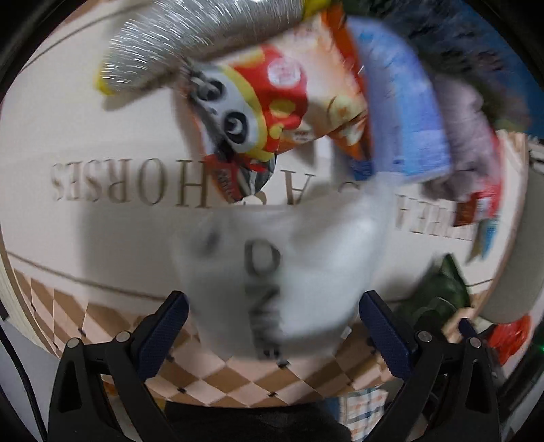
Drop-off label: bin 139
The white pack seen at [289, 272] — depth? Measure in cm. A rough figure will do. Answer in JSON.
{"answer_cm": 9}

Could you estimate how far the point at [324, 262] is from the camera? Measure in cm. A rough figure will do. Answer in JSON.
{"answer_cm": 9}

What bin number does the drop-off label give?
The drop-off label gives bin 139.

Can you tell if the point at [219, 289] is closer to the camera than the point at [263, 357]? Answer in JSON.
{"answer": true}

Now find how far the white pack seen at [289, 272] is from the point at [364, 212]. Measure in cm. A rough figure will do. Answer in JSON.
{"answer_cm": 4}

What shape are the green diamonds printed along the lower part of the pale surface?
They're brown diamonds, not green.

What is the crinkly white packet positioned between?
The crinkly white packet is between the two dark gripper fingers.

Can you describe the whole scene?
Two dark gripper fingers reach in from the bottom around a crinkly white packet. Behind it is a pale surface with lettering and a brown diamond pattern, and several shiny, colourful wrappers lie around the top and right.

